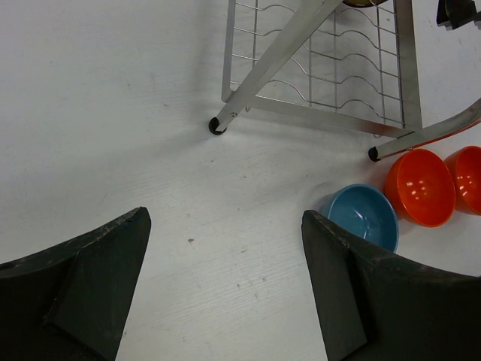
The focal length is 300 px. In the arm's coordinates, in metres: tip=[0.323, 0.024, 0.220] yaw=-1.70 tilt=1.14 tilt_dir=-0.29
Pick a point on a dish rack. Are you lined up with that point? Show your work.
Dish rack: at (328, 62)
Where the gripper would land if lowered vertically: (170, 236)
Gap right in the picture ≈ 0.229 m
Gap up in the picture ≈ 0.275 m
Picture right, in the arm's axes = (cos(yaw), sin(yaw)) = (cos(-1.70), sin(-1.70)) = (-0.129, -0.992)
Picture up, in the arm's axes = (-sin(yaw), cos(yaw)) = (0.992, -0.129)
Move = gap right × picture right + gap up × picture up = 0.229 × (-0.129, -0.992) + 0.275 × (0.992, -0.129) = (0.243, -0.263) m
Target = tip + move = (0.323, 0.024) + (0.243, -0.263) = (0.566, -0.239) m
Length of the move = √(0.243² + (-0.263)²) = 0.358 m
Lined up (within 0.02 m)? 0.358 ≥ 0.02, so no
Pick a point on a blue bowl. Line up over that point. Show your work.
Blue bowl: at (358, 208)
Where the gripper would land if lowered vertically: (170, 236)
Gap right in the picture ≈ 0.261 m
Gap up in the picture ≈ 0.043 m
Picture right, in the arm's axes = (cos(yaw), sin(yaw)) = (cos(-1.70), sin(-1.70)) = (-0.129, -0.992)
Picture up, in the arm's axes = (-sin(yaw), cos(yaw)) = (0.992, -0.129)
Move = gap right × picture right + gap up × picture up = 0.261 × (-0.129, -0.992) + 0.043 × (0.992, -0.129) = (0.009, -0.264) m
Target = tip + move = (0.323, 0.024) + (0.009, -0.264) = (0.332, -0.240) m
Length of the move = √(0.009² + (-0.264)²) = 0.264 m
Lined up already (within 0.02 m)? 0.264 ≥ 0.02, so no
